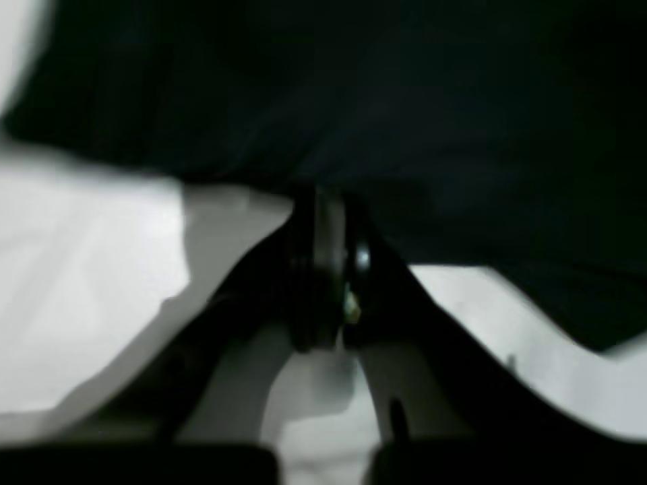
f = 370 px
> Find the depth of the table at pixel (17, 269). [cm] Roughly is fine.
Around 9 cm
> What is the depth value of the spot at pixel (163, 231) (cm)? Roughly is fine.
Around 10 cm
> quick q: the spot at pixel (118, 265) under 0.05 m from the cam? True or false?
False
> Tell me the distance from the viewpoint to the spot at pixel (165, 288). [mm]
Around 97 mm
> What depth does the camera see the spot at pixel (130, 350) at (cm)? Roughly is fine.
Around 10 cm
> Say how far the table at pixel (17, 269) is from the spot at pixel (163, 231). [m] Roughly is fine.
Around 0.03 m
